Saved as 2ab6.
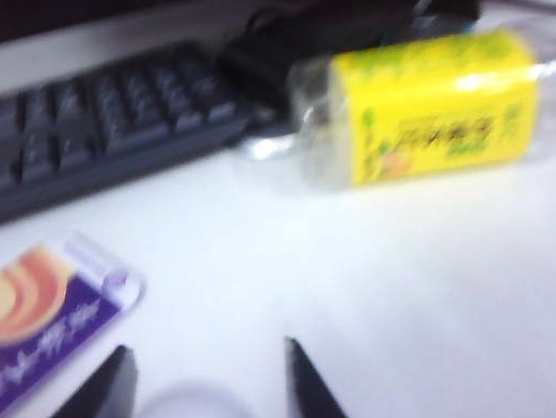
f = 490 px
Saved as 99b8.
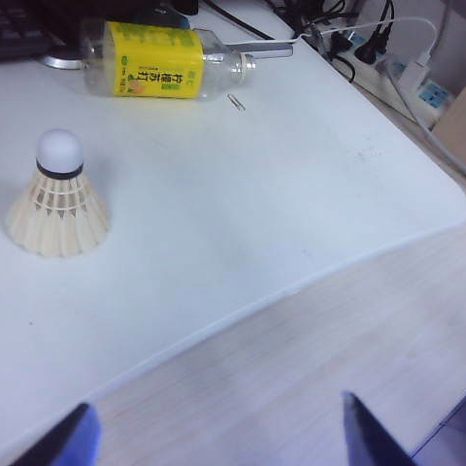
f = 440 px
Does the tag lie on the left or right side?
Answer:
left
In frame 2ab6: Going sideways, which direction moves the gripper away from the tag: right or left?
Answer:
left
